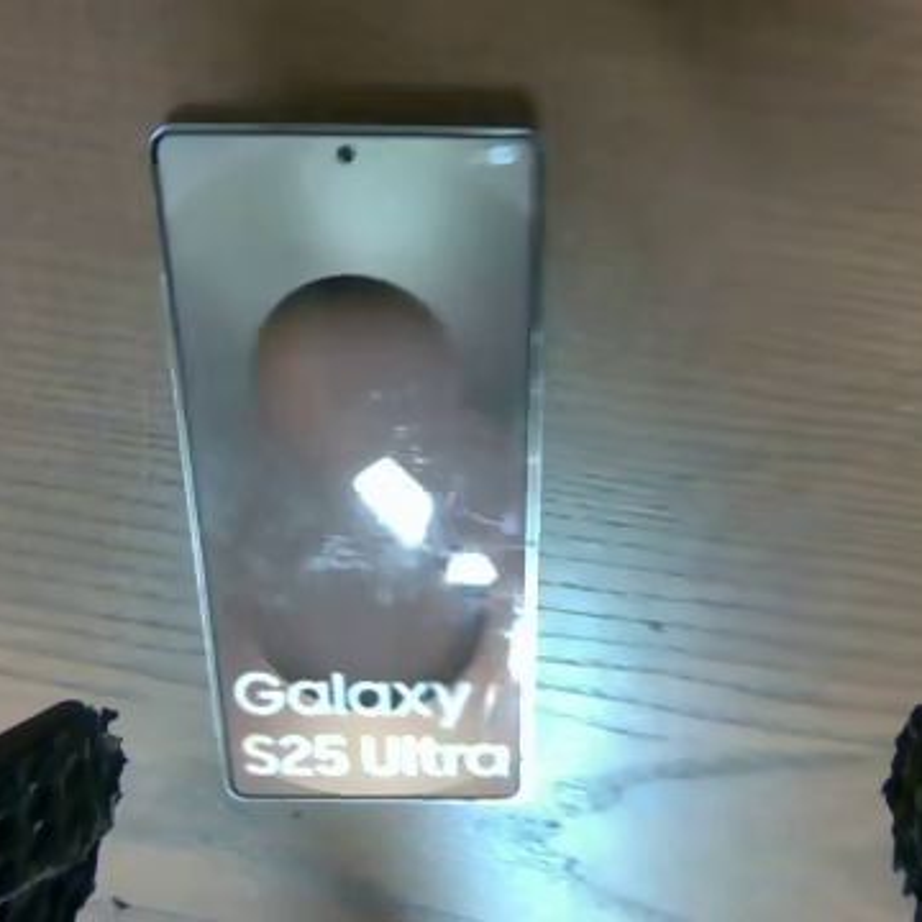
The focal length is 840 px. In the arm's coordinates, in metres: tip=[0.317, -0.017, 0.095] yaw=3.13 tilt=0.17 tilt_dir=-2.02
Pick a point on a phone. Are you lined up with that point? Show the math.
Phone: pixel (364, 462)
Going straight down, the gripper lands at: (477, 485)
Error right in the image ≈ -0.024 m
Error up in the image ≈ 0.006 m
Image right, in the arm's axes = (cos(yaw), sin(yaw)) = (cos(3.13), sin(3.13)) = (-1.000, 0.012)
Image up, in the arm's axes = (-sin(yaw), cos(yaw)) = (-0.012, -1.000)
Move = error right · image right + error up · image up = -0.024 · (-1.000, 0.012) + 0.006 · (-0.012, -1.000) = (0.024, -0.006) m
Goal = tip + move = (0.317, -0.017) + (0.024, -0.006) = (0.341, -0.023) m
Distance to move = √(0.024² + (-0.006)²) = 0.025 m
Lined up (within 0.02 m)? 0.025 ≥ 0.02, so no
